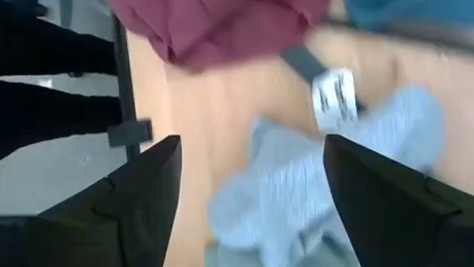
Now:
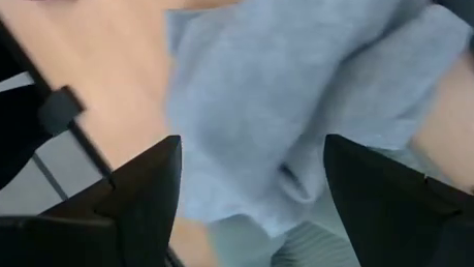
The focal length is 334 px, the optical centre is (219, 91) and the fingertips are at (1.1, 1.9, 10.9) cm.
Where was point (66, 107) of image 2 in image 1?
[137, 131]
